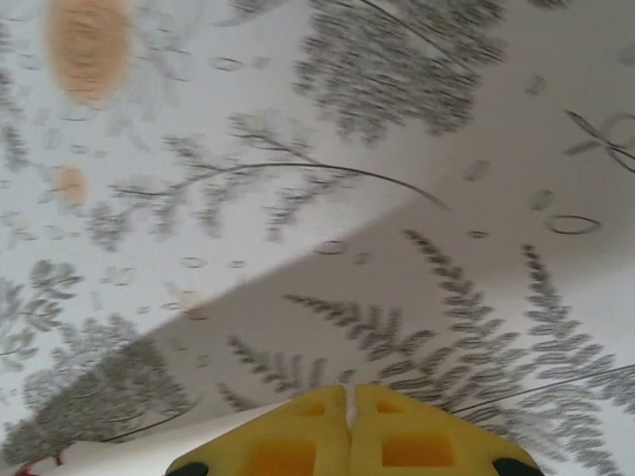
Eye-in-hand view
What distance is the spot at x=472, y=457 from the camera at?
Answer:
around 63 millimetres
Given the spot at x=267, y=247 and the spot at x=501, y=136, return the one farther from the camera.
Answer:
the spot at x=267, y=247
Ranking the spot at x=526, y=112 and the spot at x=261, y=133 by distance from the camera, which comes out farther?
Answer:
the spot at x=261, y=133
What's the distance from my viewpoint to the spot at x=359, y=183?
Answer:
around 118 millimetres
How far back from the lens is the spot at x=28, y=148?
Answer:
around 181 millimetres
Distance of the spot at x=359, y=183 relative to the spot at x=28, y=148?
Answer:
around 139 millimetres
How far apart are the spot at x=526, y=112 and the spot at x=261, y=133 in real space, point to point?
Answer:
around 69 millimetres
